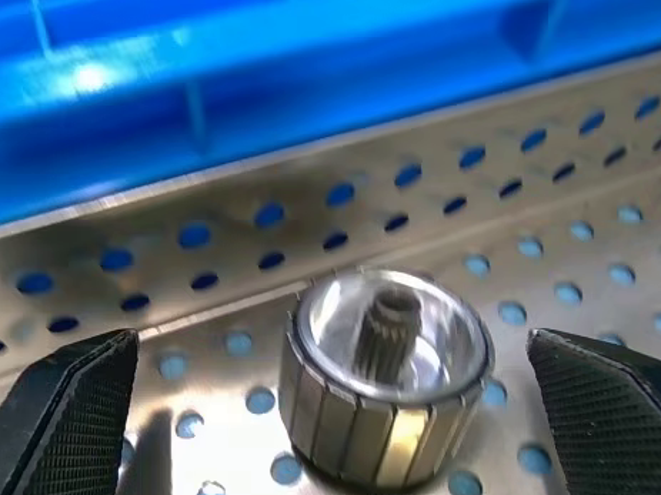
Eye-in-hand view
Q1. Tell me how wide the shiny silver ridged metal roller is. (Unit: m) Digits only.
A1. 0.033

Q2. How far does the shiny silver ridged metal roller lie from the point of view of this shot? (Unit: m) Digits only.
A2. 0.089

